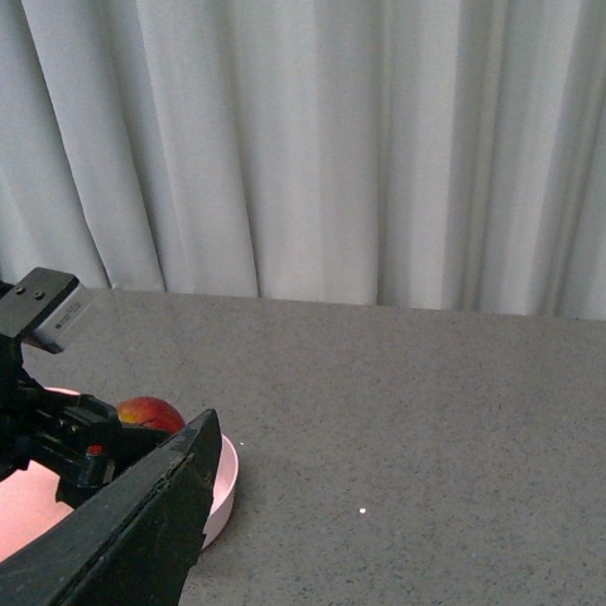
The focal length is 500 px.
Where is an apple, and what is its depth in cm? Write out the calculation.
Location: (152, 412)
Edge pixels: (118, 405), (183, 420)
Size in the image = √((183 - 118)² + (420 - 405)²) = 67 px
Actual size ≈ 5.0 cm
Distance from the camera = focal length · actual size / size in the image = 500 · 5.0 / 67 = 37.3 cm
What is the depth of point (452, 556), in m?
0.390
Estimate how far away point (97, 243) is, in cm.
71.1
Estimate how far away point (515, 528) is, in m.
0.411
